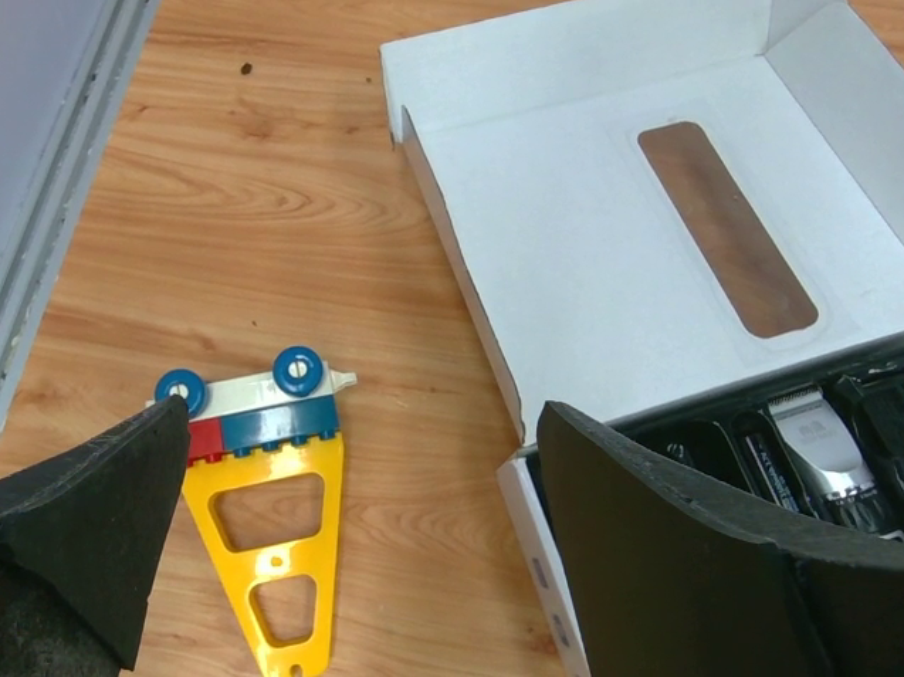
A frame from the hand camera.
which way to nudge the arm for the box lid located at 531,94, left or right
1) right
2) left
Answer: 1
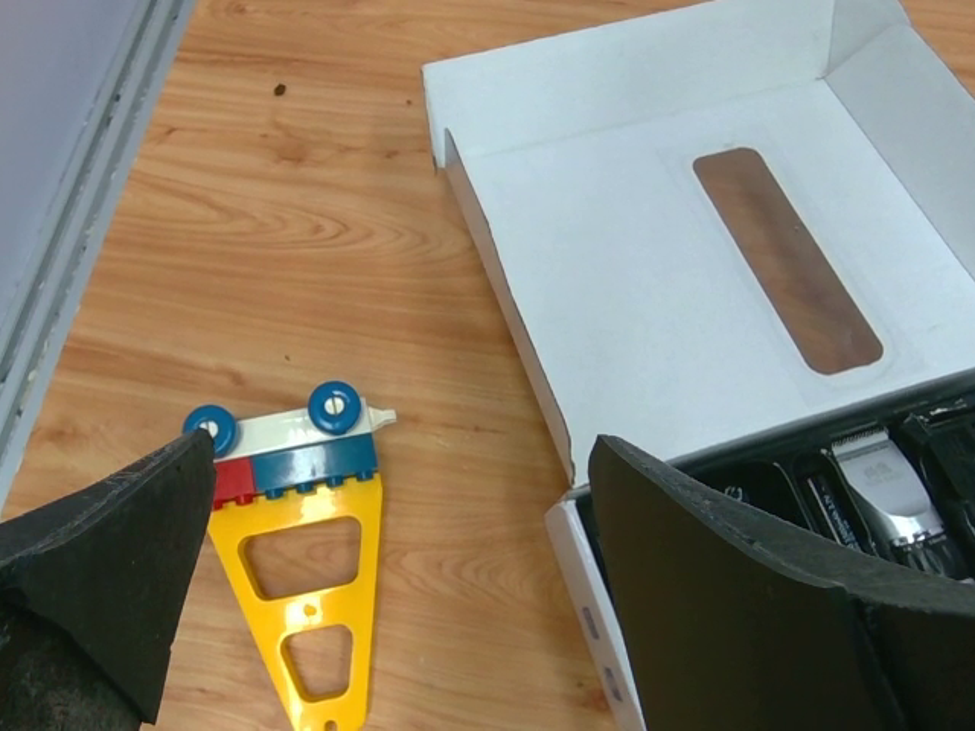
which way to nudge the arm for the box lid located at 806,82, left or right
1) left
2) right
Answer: 2
